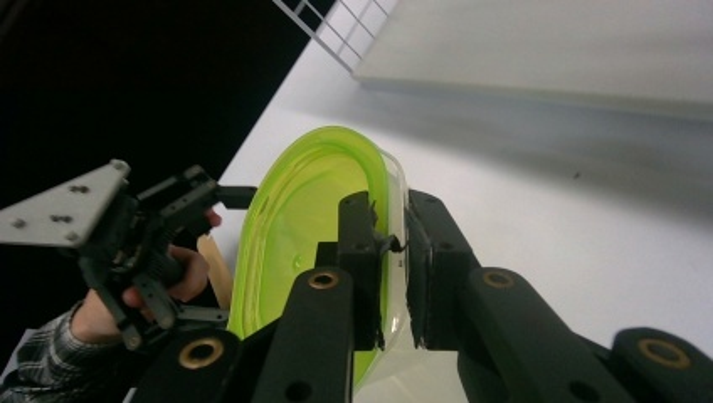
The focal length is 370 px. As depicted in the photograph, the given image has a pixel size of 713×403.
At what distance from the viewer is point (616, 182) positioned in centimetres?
16.5

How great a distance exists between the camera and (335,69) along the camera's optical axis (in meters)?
0.412

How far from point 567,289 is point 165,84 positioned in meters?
1.059

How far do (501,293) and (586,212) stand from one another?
13.0 cm

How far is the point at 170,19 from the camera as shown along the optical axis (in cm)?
91.3

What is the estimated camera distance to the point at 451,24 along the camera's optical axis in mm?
276

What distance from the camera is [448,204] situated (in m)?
0.225

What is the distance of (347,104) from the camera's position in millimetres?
362

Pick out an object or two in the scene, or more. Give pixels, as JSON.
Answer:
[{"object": "green bowl", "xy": [295, 227]}]

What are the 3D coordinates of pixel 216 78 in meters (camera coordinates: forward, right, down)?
(1.006, -0.386, -0.340)

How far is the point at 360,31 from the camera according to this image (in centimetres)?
40.8

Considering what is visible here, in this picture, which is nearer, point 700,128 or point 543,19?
point 700,128

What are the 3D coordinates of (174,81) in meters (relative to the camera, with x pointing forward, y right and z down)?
(0.969, -0.484, -0.319)

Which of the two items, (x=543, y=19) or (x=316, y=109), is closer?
(x=543, y=19)

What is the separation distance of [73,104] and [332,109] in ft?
2.817

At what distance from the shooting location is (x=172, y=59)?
3.111 ft

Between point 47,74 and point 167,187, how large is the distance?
2.778ft

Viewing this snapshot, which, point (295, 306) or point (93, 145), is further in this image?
point (93, 145)
